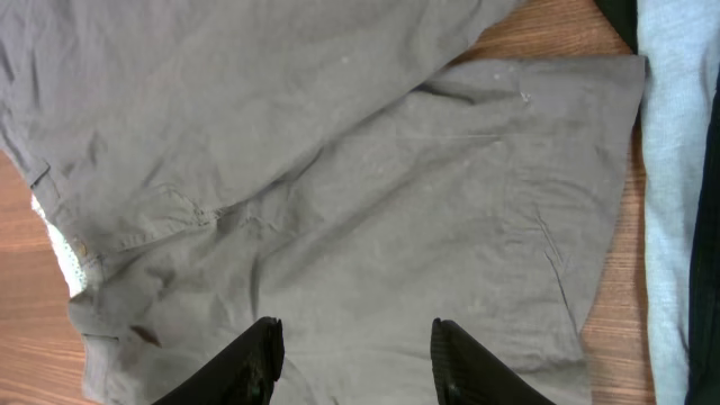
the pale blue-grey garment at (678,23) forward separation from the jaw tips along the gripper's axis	12.1 centimeters.
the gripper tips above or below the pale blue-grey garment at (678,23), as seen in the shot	Below.
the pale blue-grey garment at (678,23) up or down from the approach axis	Up.
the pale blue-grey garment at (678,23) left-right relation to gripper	Right.
